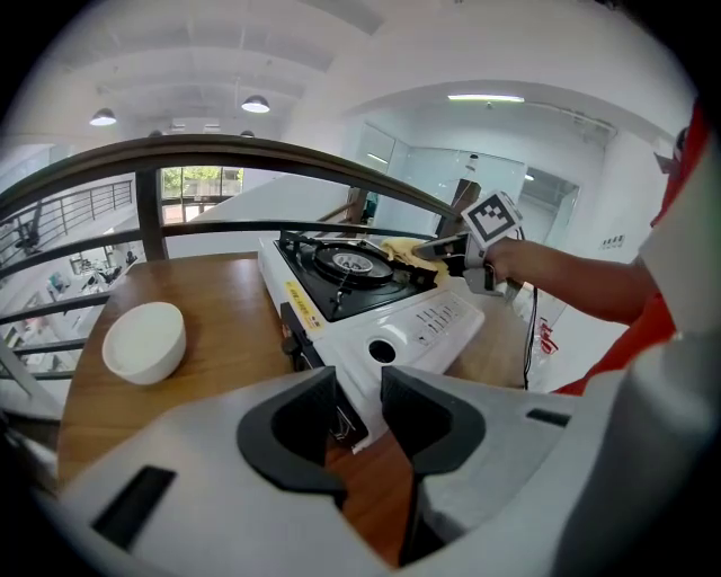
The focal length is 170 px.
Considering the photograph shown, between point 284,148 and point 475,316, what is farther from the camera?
point 284,148

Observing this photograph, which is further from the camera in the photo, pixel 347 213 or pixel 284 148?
pixel 347 213

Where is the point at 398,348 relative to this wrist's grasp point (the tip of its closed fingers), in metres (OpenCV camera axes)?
(0.027, 0.002, 0.031)

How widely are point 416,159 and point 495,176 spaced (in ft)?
5.918

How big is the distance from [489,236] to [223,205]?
2.256m

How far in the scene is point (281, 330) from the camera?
223mm

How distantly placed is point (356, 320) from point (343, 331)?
0.069ft

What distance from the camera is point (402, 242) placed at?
341 mm

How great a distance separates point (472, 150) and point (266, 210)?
12.016ft

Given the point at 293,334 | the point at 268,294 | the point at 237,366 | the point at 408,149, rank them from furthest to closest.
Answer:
the point at 408,149
the point at 268,294
the point at 237,366
the point at 293,334

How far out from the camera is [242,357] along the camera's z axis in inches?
6.72

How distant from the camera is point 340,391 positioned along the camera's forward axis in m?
0.101

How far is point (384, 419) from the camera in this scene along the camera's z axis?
0.087 m

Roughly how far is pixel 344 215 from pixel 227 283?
2425 mm

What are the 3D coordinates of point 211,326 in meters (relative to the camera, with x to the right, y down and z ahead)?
(-0.204, 0.056, 0.190)

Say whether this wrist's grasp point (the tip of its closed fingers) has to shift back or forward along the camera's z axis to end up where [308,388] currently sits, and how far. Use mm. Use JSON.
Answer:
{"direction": "back", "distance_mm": 31}

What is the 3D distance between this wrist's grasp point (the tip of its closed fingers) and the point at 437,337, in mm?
95

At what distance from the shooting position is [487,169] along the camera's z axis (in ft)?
7.442

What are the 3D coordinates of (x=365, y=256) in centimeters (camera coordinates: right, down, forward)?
(1.4, -5.6, 31.9)

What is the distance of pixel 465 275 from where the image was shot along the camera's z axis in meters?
0.260

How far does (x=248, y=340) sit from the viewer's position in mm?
193

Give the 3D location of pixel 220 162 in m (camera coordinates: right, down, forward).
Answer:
(-0.343, -0.307, 0.297)

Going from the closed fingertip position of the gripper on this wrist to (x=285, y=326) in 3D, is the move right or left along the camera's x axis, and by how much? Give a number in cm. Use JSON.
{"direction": "left", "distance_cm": 7.9}

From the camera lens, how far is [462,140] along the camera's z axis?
2.367m

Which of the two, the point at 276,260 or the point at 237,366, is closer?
the point at 237,366

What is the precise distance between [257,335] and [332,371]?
0.516ft

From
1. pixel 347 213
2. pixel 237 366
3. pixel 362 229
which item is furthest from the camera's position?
pixel 347 213
